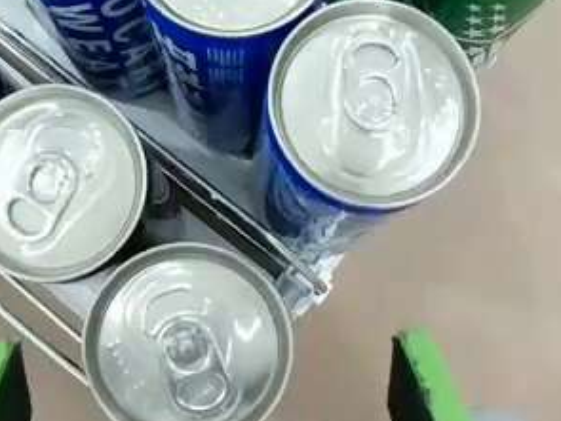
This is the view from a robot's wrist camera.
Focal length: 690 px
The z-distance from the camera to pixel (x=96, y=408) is 28 cm.
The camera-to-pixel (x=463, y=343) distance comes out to 30 cm.
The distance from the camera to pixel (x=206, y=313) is 17 cm.
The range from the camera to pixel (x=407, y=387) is 14 cm.
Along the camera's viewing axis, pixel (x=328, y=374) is 29 cm out.
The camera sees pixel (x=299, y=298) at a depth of 29 cm.
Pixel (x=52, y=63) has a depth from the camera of 29 cm.
